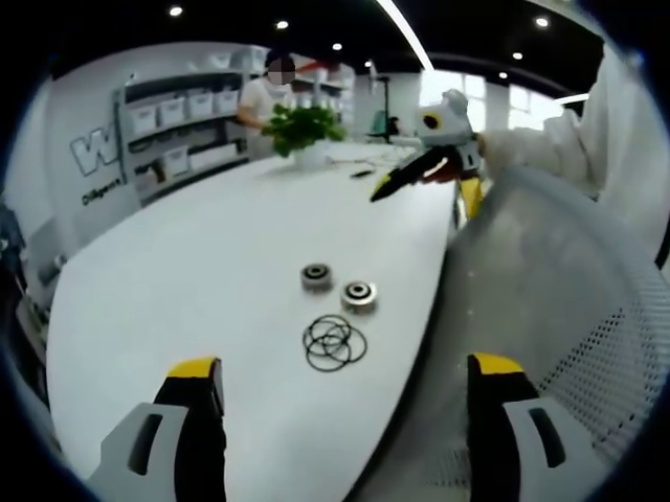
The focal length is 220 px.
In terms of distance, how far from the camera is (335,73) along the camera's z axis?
10.616 feet

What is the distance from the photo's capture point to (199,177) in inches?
88.59

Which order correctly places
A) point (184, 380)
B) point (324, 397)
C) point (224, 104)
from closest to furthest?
point (184, 380)
point (324, 397)
point (224, 104)

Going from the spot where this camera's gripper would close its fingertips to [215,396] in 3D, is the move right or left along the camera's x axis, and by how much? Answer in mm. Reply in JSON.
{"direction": "left", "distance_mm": 58}

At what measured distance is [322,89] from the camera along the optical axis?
124.91 inches

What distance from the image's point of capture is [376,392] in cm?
16.8

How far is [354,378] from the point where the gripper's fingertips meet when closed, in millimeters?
85

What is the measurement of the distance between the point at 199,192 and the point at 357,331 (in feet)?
2.90

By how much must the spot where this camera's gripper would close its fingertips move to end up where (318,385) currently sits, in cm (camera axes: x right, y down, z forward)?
(-2.4, 5.7, 6.0)

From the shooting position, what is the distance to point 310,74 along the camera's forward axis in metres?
2.73

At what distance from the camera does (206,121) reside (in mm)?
1890

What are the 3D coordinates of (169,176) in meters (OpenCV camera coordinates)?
(-1.767, -0.827, 1.670)

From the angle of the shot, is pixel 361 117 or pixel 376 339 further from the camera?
pixel 361 117

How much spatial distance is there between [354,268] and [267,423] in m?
0.23

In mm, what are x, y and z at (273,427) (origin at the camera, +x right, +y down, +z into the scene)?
(-56, 141, 139)

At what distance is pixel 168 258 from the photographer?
35.7 cm

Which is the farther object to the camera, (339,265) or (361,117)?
(361,117)

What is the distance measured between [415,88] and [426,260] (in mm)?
5585

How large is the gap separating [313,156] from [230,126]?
94.76 inches

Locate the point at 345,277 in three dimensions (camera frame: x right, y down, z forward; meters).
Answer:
(0.006, 0.028, 0.303)

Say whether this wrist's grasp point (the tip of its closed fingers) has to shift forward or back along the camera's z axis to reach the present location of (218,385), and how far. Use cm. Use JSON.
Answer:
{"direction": "back", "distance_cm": 3.5}

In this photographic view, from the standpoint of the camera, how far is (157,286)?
28.6 cm

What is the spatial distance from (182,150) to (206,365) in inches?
100.05

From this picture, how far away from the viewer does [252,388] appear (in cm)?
16.9

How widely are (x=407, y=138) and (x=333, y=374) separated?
365.9cm

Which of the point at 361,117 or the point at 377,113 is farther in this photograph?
the point at 361,117

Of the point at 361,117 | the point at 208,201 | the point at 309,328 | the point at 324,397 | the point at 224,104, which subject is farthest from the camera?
the point at 361,117
